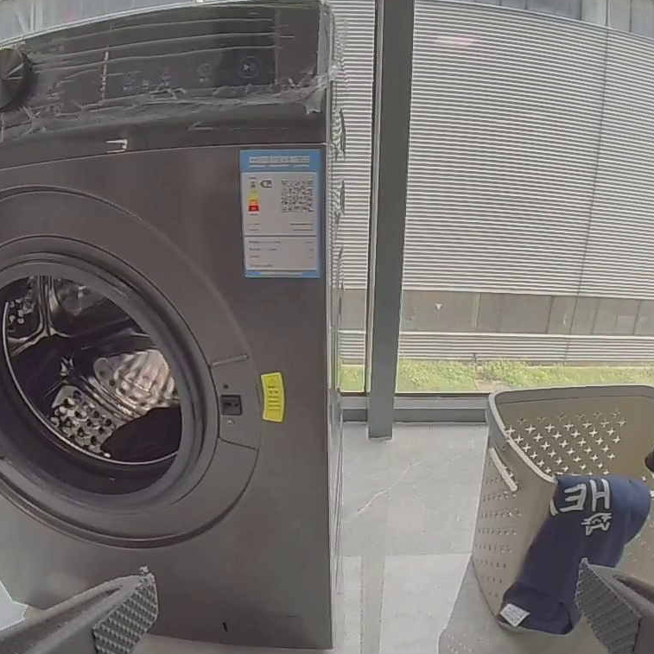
If the dark garment at (596, 514) were slid straight up to the top edge of the photo, would it still be in the right half?

Yes.

Which side of the dark garment at (596, 514) would you tap to send it away from the middle of the picture, left or right?

Left.

